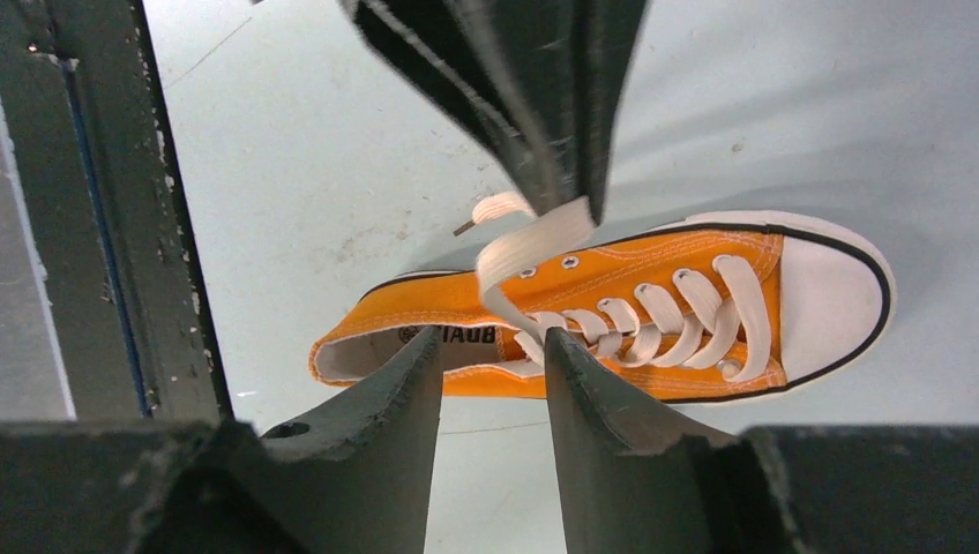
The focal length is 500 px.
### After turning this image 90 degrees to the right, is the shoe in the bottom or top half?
Bottom.

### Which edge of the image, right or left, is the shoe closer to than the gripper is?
Right.

